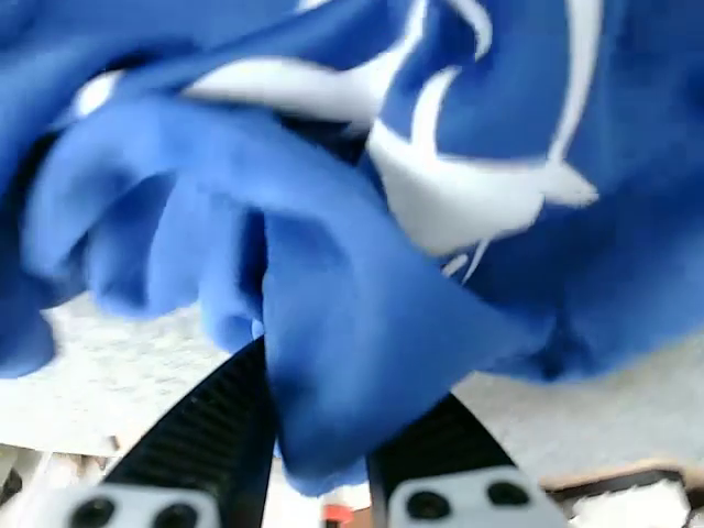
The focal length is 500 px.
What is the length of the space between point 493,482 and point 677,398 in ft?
0.57

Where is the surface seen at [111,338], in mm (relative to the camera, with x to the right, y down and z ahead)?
(-85, 30, 186)

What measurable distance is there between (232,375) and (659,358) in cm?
15.7

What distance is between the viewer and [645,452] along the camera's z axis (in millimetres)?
246

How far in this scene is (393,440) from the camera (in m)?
0.09

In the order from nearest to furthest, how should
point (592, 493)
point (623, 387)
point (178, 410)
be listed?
point (178, 410)
point (623, 387)
point (592, 493)

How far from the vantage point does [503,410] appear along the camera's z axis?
0.22m

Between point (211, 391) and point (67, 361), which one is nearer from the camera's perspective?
point (211, 391)

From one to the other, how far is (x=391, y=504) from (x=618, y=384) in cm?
16.0

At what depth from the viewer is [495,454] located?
0.278 feet

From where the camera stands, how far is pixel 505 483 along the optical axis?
0.08 meters

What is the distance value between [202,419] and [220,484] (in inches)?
0.67

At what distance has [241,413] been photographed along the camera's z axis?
98mm

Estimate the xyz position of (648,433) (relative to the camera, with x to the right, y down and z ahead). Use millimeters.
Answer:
(142, 81, 231)

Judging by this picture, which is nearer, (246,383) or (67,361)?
(246,383)

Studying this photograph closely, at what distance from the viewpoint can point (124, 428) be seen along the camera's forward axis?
9.78 inches

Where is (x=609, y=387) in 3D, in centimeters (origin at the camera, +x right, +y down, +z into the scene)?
(10.7, 5.2, 20.0)

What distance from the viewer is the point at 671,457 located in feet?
0.82

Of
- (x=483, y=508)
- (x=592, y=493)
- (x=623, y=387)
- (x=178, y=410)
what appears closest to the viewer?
(x=483, y=508)

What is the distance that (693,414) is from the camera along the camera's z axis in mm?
216

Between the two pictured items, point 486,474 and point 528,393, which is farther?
point 528,393

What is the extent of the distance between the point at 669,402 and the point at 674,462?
75 millimetres
